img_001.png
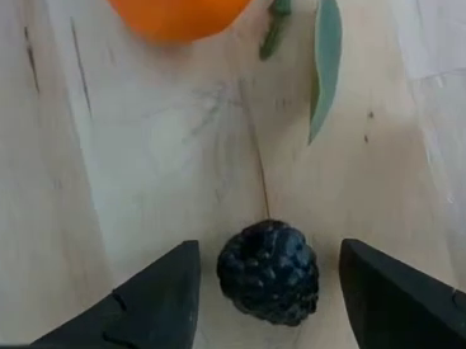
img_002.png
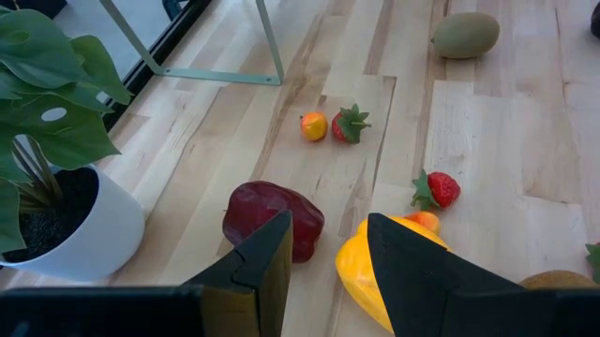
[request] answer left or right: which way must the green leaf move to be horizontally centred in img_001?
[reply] left
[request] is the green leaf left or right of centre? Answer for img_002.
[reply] left
